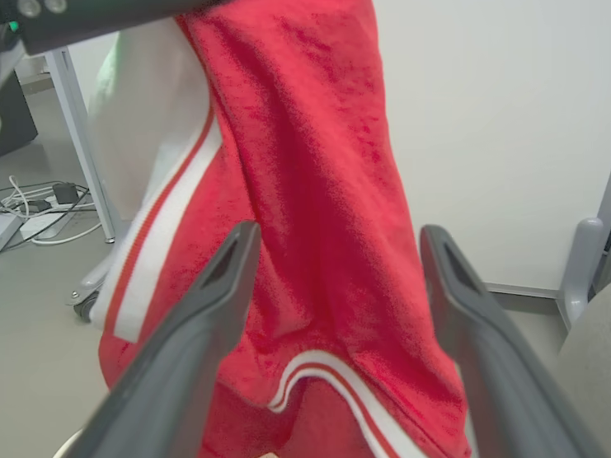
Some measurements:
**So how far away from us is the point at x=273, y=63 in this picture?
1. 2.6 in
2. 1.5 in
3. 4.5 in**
3

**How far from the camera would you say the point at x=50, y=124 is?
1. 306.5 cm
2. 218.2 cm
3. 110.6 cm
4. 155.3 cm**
2

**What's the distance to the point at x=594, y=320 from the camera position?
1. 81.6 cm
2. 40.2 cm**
2

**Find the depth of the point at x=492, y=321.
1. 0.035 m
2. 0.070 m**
2

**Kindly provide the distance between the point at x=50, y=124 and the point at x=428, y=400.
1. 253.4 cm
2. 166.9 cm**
1

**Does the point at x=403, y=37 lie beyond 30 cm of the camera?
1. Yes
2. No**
1

